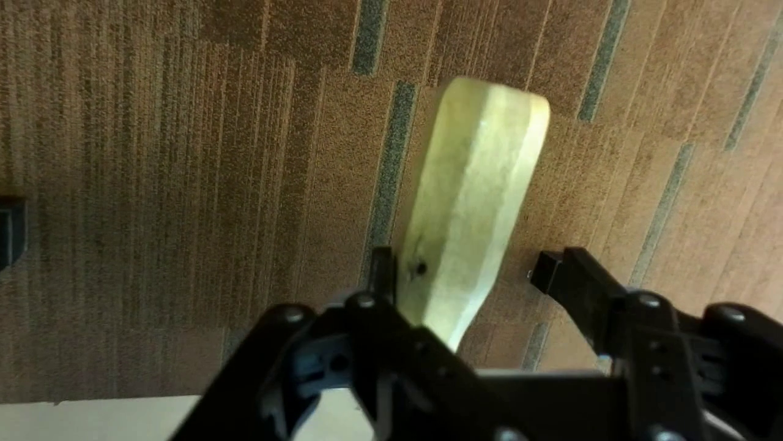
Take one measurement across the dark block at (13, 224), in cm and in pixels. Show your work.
Physical size ≈ 11.8 cm
Opposite edges: (13, 195), (13, 263)
Apparent size = 263 - 195 = 68 px
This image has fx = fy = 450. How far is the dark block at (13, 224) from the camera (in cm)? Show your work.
Depth = focal length * physical size / apparent size = 450 * 11.8 / 68 = 78.1 cm
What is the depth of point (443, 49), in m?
0.96
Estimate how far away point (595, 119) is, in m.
1.19
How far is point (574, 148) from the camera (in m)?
1.20
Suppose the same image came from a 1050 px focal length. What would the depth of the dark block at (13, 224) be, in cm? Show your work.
Depth = focal length * physical size / apparent size = 1050 * 11.8 / 68 = 182.2 cm
